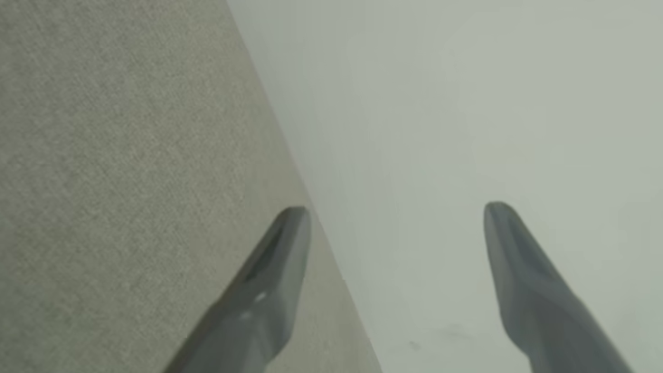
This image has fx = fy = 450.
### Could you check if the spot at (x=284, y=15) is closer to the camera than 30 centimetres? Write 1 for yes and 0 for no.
0

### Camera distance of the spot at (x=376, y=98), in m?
Around 0.599 metres.

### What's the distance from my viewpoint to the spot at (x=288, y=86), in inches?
The depth is 23.8 inches.

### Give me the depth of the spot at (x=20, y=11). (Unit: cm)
18.6 centimetres, roughly.

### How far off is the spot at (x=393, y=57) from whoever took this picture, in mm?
Somewhere near 563 millimetres.

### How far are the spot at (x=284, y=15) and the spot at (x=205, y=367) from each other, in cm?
~53.3 centimetres

